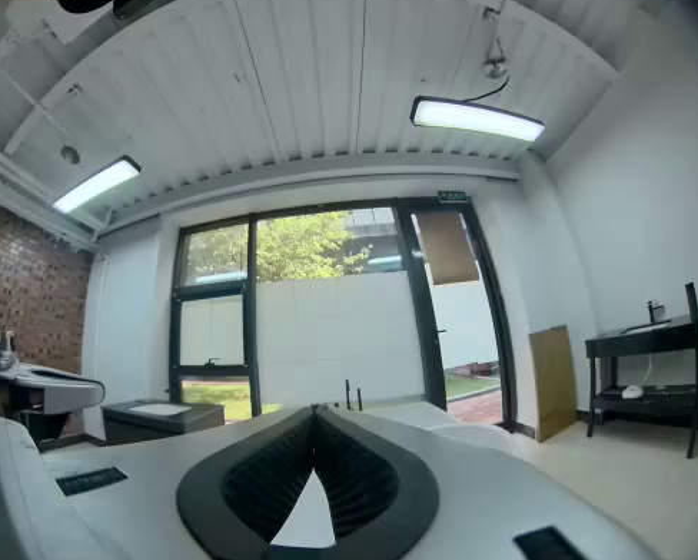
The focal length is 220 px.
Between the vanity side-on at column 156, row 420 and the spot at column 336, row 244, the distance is 9.8 ft.
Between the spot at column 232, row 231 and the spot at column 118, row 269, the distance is 6.9 ft.
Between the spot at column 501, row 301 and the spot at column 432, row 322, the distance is 3.9 ft.
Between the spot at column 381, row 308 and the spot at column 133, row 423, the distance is 10.0 ft.
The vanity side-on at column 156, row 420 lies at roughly 3.7 ft from the camera.
